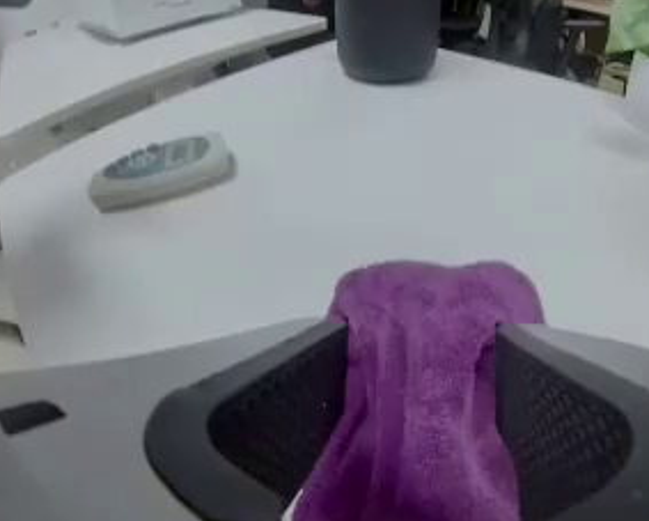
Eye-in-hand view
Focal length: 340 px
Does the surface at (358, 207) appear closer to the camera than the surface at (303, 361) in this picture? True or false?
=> false
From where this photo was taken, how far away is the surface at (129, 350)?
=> From the viewpoint of this photo, the surface at (129, 350) is 189 mm away.
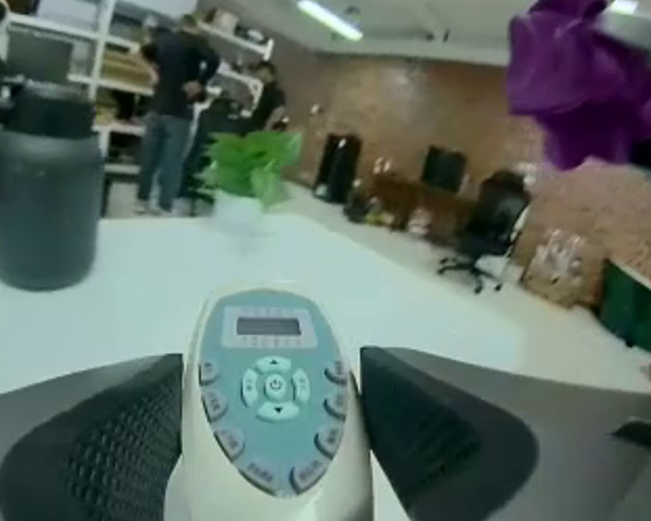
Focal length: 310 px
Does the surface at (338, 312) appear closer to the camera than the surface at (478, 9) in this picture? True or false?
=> true
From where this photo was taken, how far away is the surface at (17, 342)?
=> From the viewpoint of this photo, the surface at (17, 342) is 207 mm away.
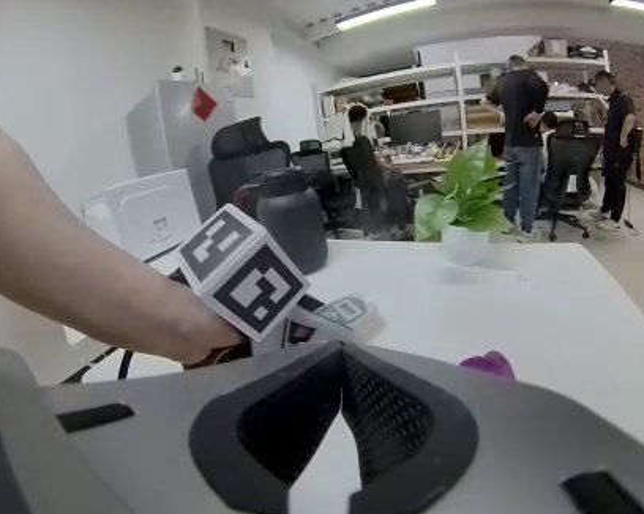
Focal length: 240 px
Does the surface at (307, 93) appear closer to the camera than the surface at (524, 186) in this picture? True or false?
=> false
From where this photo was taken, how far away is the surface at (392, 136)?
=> From the viewpoint of this photo, the surface at (392, 136) is 2577 mm away.
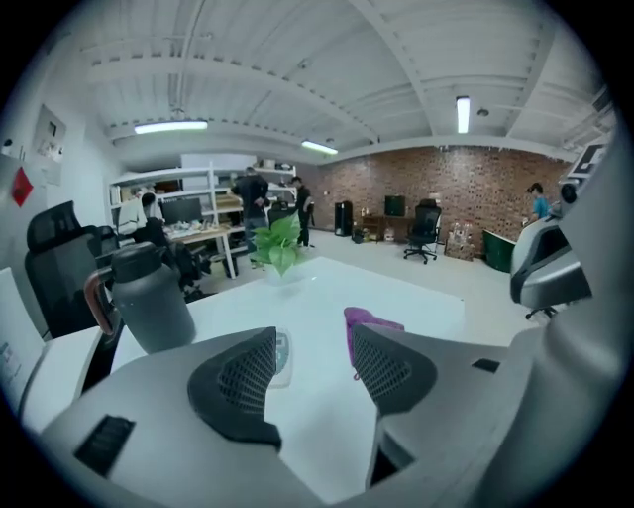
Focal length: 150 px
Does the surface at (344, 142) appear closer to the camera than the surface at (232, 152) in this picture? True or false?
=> false
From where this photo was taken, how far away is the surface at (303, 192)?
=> From the viewpoint of this photo, the surface at (303, 192) is 2852 mm away.
